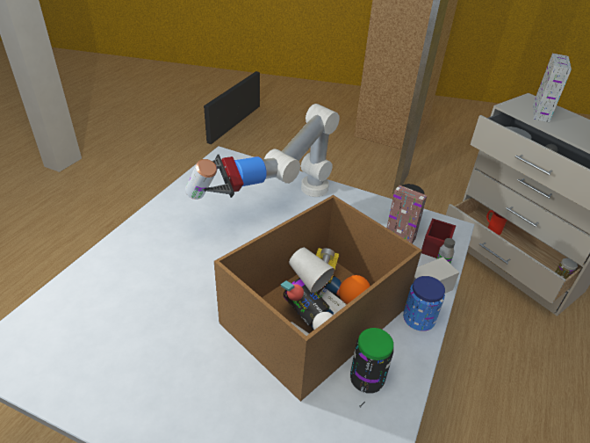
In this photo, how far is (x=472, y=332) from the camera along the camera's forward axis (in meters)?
2.052

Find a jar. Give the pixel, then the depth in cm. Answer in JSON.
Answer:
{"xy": [424, 303], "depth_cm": 117.3}

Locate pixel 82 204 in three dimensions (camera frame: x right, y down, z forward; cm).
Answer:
(-112.8, -9.1, 263.2)

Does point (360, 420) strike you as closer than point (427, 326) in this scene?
Yes

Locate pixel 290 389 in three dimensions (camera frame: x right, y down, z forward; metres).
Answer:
(-0.010, 0.382, 1.091)

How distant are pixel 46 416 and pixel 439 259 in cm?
102.8

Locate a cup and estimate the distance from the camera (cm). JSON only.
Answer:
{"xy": [311, 269], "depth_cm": 115.3}

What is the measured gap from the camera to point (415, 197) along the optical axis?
1.409 m

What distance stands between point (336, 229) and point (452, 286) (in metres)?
0.371

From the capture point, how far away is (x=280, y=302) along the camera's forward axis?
1.297m

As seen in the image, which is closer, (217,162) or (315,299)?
(315,299)

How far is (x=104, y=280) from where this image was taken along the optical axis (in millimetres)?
1339

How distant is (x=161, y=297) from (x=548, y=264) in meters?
1.769

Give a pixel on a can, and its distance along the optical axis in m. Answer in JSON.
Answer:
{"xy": [200, 178], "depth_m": 1.220}

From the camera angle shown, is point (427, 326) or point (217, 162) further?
point (217, 162)

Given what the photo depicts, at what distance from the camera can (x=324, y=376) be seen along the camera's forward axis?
3.630 ft

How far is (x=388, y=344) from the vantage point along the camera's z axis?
1.031 m

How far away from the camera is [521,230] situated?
229.4 cm

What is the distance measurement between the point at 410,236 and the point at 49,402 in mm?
1040

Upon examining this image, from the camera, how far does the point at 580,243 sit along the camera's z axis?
6.279ft

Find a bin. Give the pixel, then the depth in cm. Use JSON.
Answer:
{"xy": [436, 231], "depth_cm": 151.6}
